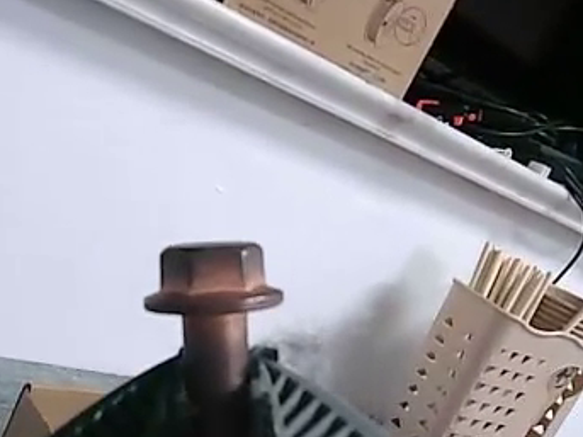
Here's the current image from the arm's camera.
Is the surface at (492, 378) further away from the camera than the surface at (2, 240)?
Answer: yes
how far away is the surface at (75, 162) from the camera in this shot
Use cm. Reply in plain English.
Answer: From the look of it, the surface at (75, 162) is 51.6 cm from the camera.
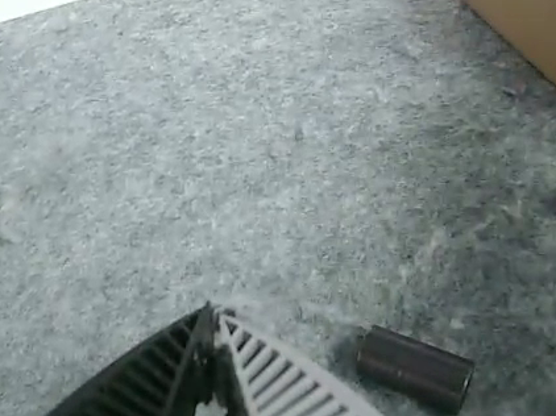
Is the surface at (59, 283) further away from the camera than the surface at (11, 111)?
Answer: no
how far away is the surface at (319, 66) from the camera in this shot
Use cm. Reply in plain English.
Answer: From the look of it, the surface at (319, 66) is 31.8 cm from the camera.
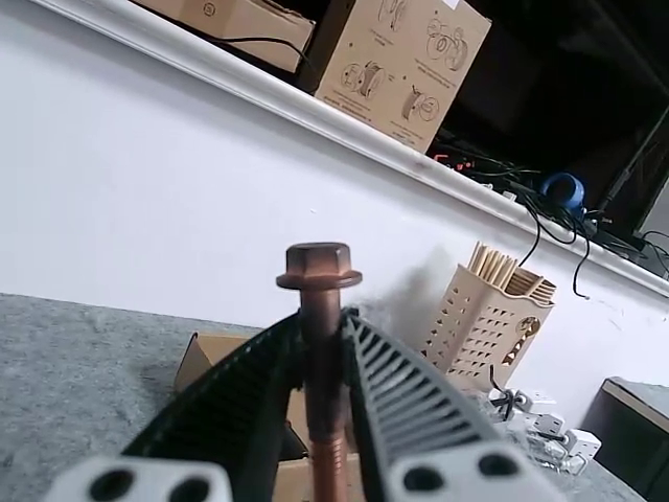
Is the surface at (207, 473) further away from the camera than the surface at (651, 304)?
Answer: no
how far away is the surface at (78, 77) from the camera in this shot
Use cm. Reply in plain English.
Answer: From the look of it, the surface at (78, 77) is 44.3 cm from the camera.
